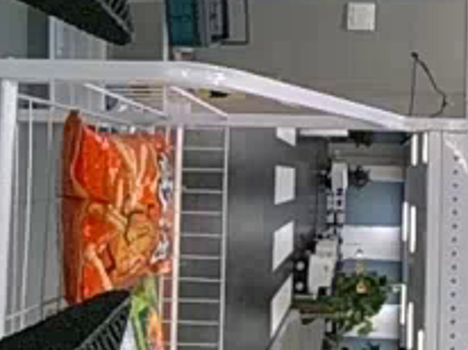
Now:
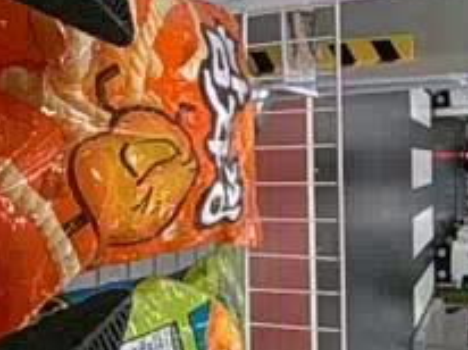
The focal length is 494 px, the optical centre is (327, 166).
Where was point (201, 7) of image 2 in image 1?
[155, 146]
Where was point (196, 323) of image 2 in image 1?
[142, 319]
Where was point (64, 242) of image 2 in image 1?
[106, 277]
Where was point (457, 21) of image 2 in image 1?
[318, 71]
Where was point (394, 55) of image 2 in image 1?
hidden
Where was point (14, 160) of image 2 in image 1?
[91, 245]
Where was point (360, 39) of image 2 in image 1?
hidden
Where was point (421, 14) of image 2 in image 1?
[288, 61]
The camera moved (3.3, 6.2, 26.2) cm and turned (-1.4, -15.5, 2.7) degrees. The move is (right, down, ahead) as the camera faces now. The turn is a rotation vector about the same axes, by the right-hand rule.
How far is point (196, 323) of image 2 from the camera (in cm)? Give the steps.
Same point in image 1: (142, 319)
Lens distortion: small
Corrected for the turn = (142, 319) rotated by (1.4, 15.5, -2.7) degrees = (291, 302)
Parallax in x = 291 - 196 = 95 px
Pixels from centre = 291 - 327 = -36 px
Depth = (focal length · move right - pixels from centre · move ahead) / parallax = (494 · 3.3 - (-36) · 26.2) / 95 = (1630.2 - (-943.2)) / 95 = 2573.4 / 95 = 27.1 cm
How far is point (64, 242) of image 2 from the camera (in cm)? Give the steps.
Same point in image 1: (106, 277)
Lens distortion: small
Corrected for the turn = (106, 277) rotated by (1.4, 15.5, -2.7) degrees = (258, 263)
Parallax in x = 258 - 64 = 194 px
Pixels from centre = 258 - 327 = -69 px
Depth = (focal length · move right - pixels from centre · move ahead) / parallax = (494 · 3.3 - (-69) · 26.2) / 194 = (1630.2 - (-1807.8)) / 194 = 3438 / 194 = 17.7 cm
